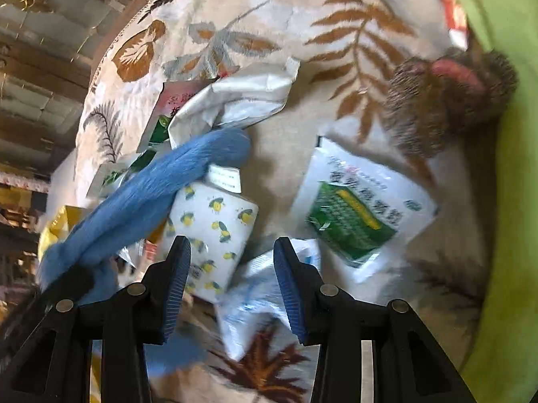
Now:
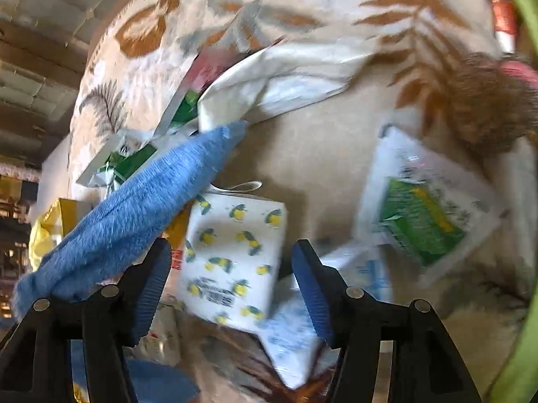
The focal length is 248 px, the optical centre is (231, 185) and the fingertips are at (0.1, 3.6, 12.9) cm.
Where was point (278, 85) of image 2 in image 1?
[231, 109]
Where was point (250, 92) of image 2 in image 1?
[208, 117]
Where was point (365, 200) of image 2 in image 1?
[299, 201]
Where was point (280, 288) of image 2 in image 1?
[238, 272]
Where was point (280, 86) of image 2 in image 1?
[232, 109]
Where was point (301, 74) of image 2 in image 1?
[248, 99]
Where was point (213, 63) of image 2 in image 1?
[178, 93]
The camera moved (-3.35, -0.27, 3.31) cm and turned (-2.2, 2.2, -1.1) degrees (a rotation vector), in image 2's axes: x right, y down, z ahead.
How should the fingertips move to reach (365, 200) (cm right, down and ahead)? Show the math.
Match in image 1: (299, 201)
Lens distortion: too large to triangulate
Depth by eye ≈ 11.6 cm
Right of the camera ≈ 7.0 cm
Down from the camera ≈ 0.8 cm
From the fingertips = (right, down, depth) - fingertips = (7.0, 0.8, 11.6) - (0.1, 3.6, 12.9) = (6.9, -2.8, -1.3) cm
Would closing now pinch that exact spot? no
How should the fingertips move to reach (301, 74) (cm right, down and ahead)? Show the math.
Match in image 1: (248, 99)
Lens distortion: too large to triangulate
Depth by eye ≈ 12.1 cm
Right of the camera ≈ 3.8 cm
Down from the camera ≈ -6.0 cm
From the fingertips = (right, down, depth) - fingertips = (3.8, -6.0, 12.1) - (0.1, 3.6, 12.9) = (3.7, -9.6, -0.8) cm
Would closing now pinch that exact spot? no
